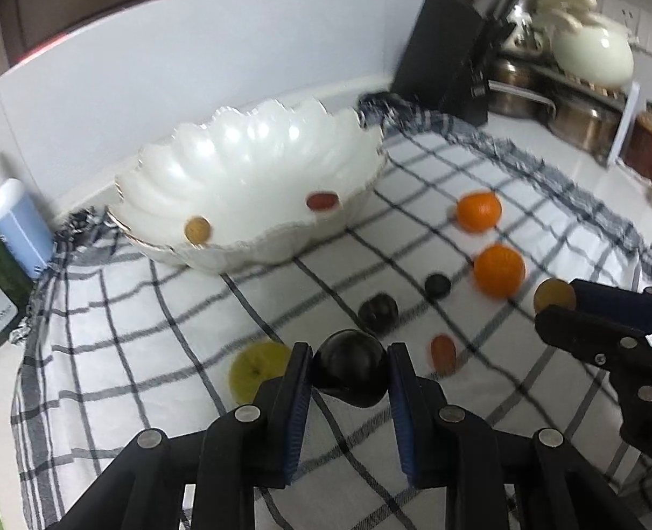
- Is the small red fruit located at (443, 353) further away from the camera than the white scalloped bowl located at (245, 172)?
- no
- Give me the range from the camera to the black knife block located at (442, 53).
- 0.398 meters
- does the small yellow fruit located at (197, 229) sit closer to the lens than the dark plum located at (350, 372) does
- no
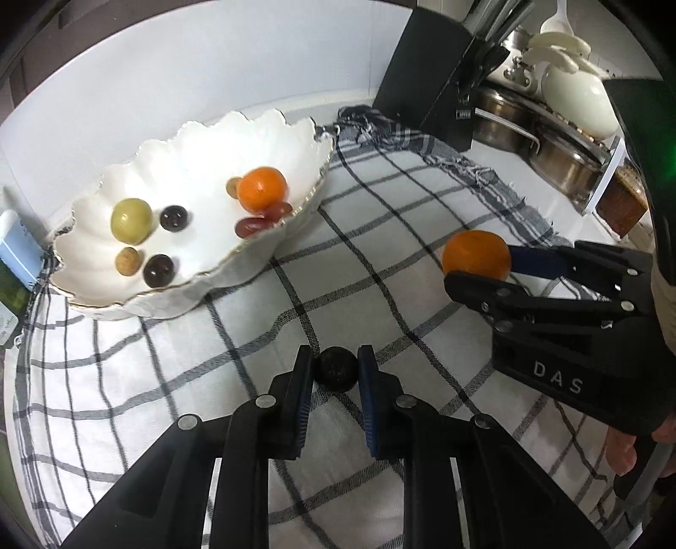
- Is the small dark round fruit located at (337, 368) further away from the camera than the checked cloth located at (380, 203)?
- no
- Give me the range from the camera to the small brown fruit located at (128, 261).
- 0.175 meters
- does pixel (321, 438) sit closer to the lens than the white scalloped bowl located at (271, 127) does
- yes
